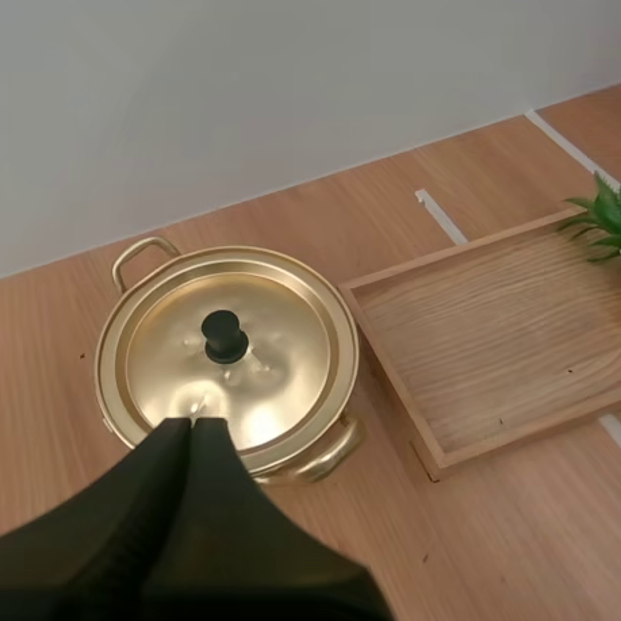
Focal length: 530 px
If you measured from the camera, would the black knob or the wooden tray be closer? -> The black knob
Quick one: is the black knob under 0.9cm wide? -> Nope
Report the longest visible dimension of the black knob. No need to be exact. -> Approximately 3cm
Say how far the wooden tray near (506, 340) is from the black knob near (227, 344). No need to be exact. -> Approximately 22cm
